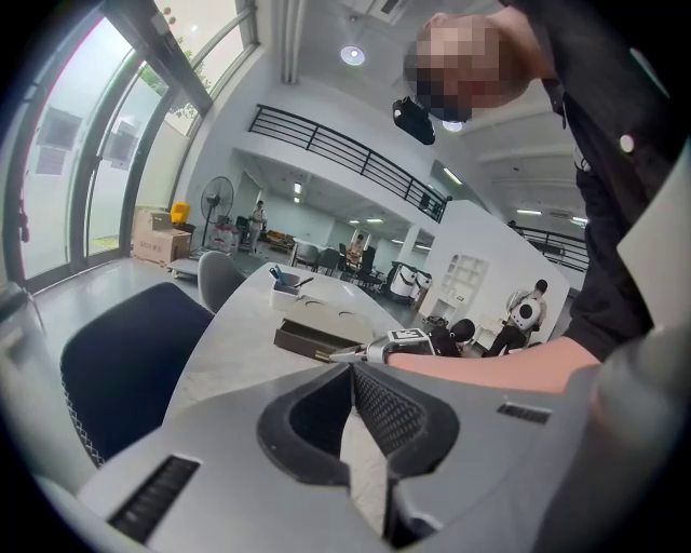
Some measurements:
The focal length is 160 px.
depth to the spot at pixel x=257, y=277: 0.7 m
sensor-to-spot at pixel x=231, y=373 distance: 0.2 m
farther from viewpoint the spot at pixel x=462, y=253 vs the spot at pixel x=373, y=325: the spot at pixel x=462, y=253
the spot at pixel x=382, y=252 farther than the spot at pixel x=434, y=255 by: 2.6 m
